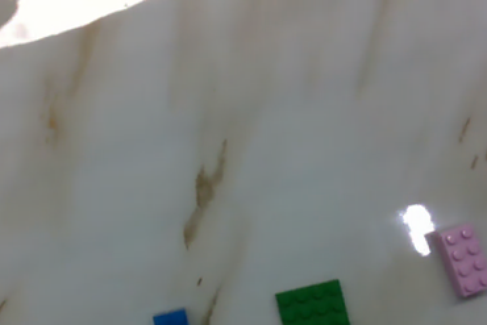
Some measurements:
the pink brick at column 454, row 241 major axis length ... 3.3 cm.
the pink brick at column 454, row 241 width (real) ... 1.9 cm.
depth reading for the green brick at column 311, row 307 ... 29.1 cm.
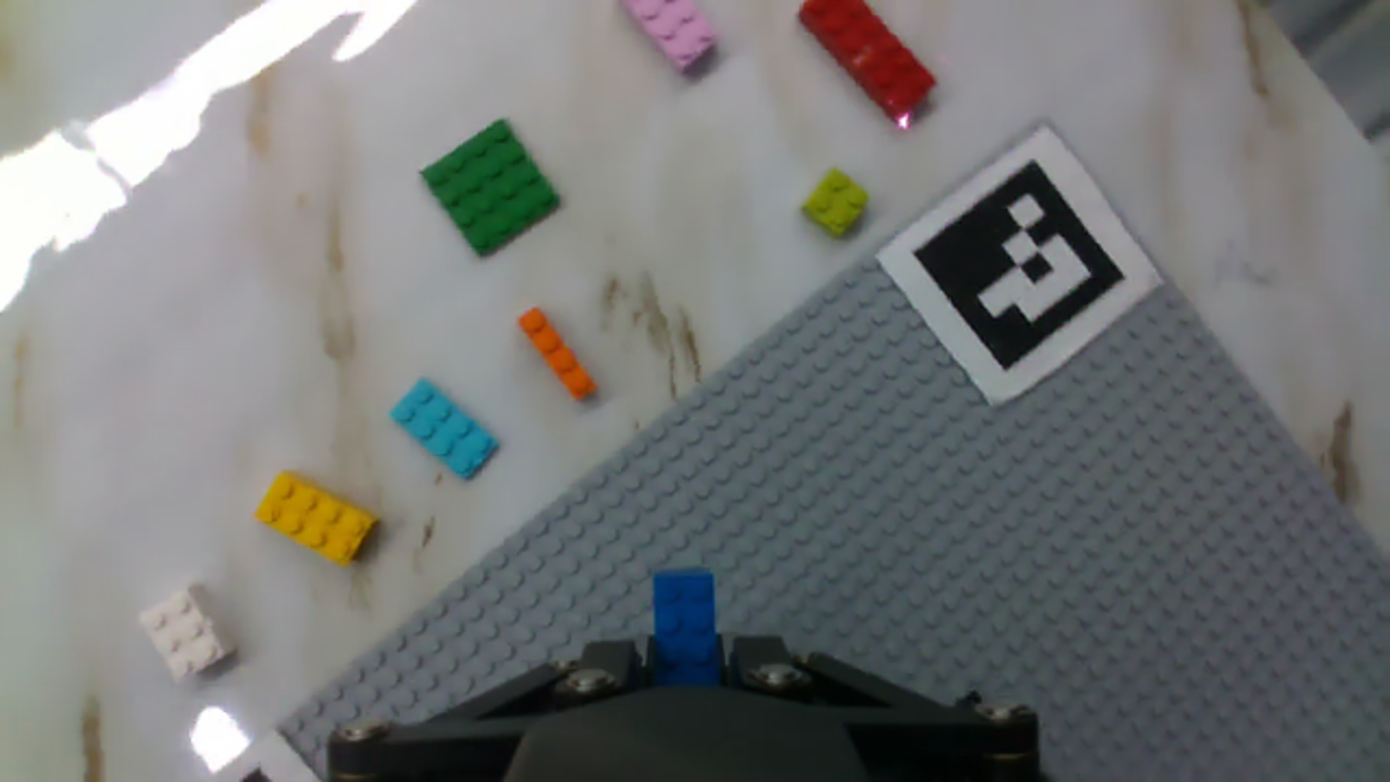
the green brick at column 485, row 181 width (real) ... 3.1 cm.
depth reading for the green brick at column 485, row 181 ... 31.0 cm.
